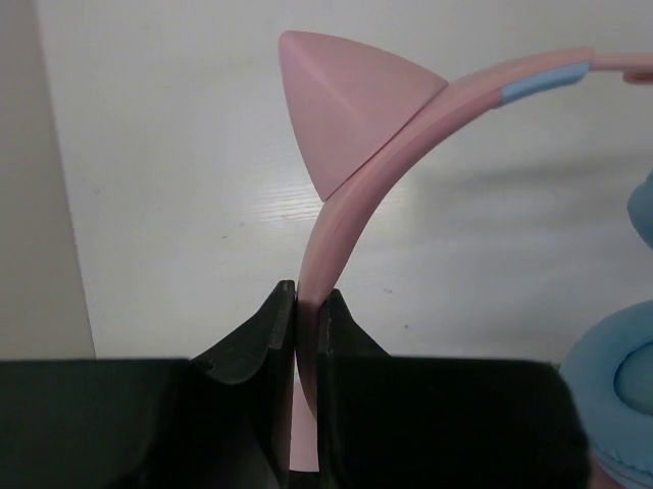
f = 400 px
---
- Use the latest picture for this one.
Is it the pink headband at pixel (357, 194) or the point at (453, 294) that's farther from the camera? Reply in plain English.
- Looks like the point at (453, 294).
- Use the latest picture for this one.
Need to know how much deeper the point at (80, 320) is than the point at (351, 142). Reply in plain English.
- The point at (80, 320) sits 39 centimetres further back.
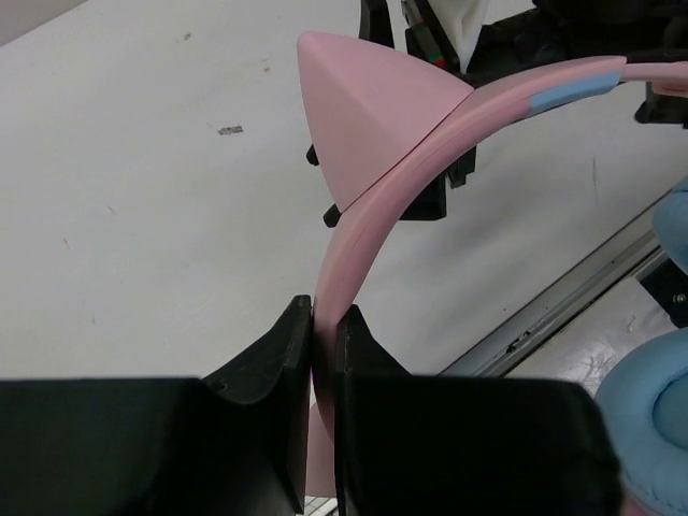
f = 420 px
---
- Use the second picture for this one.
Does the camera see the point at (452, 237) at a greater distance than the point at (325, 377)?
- Yep
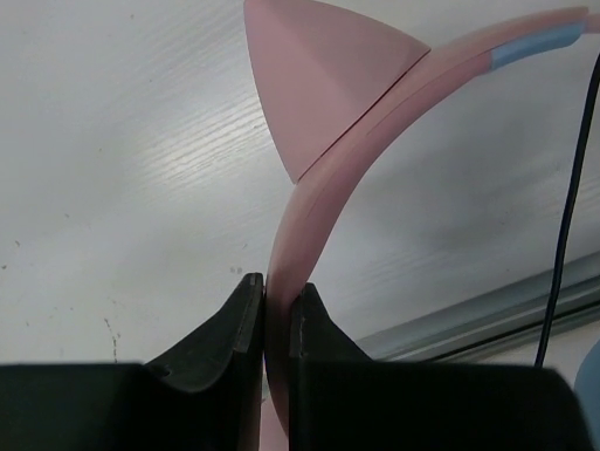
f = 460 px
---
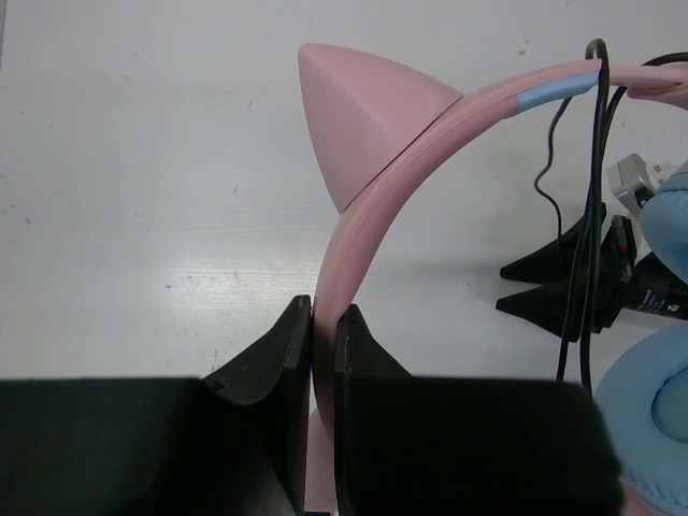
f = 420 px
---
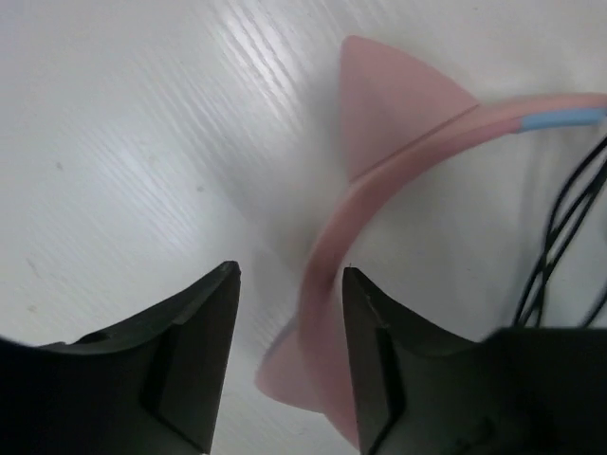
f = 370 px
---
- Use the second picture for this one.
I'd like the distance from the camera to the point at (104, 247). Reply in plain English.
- Estimated at 50 centimetres.
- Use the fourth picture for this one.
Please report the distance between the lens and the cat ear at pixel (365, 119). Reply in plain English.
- 13 centimetres from the camera.
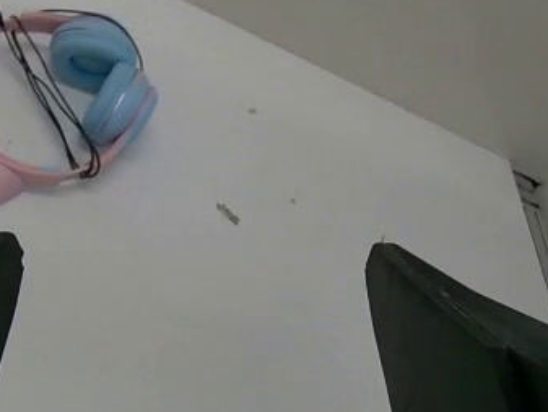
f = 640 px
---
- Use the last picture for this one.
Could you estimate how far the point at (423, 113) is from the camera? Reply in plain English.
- 104 centimetres from the camera.
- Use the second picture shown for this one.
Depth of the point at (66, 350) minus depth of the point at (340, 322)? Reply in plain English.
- Around 34 centimetres, I think.
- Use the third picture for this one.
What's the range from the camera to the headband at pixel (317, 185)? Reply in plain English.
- 12 centimetres from the camera.
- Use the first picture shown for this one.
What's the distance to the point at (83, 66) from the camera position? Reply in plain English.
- That's 49 centimetres.
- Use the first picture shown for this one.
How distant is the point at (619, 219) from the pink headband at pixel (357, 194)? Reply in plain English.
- About 35 centimetres apart.
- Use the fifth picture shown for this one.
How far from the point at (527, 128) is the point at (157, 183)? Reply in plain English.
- 15 centimetres
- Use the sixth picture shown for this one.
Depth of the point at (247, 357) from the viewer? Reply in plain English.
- Close to 61 centimetres.
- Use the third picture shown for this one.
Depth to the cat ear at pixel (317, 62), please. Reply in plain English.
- Approximately 13 centimetres.
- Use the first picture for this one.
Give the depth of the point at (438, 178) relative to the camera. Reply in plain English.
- It's about 39 centimetres away.
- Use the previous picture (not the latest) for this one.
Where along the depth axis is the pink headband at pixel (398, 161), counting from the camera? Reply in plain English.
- It's roughly 14 centimetres from the lens.
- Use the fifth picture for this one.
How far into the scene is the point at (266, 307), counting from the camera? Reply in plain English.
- It's 18 centimetres away.
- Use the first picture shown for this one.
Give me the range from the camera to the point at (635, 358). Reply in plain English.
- Its depth is about 16 centimetres.
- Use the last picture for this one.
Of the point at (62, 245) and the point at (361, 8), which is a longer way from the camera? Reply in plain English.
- Looks like the point at (361, 8).
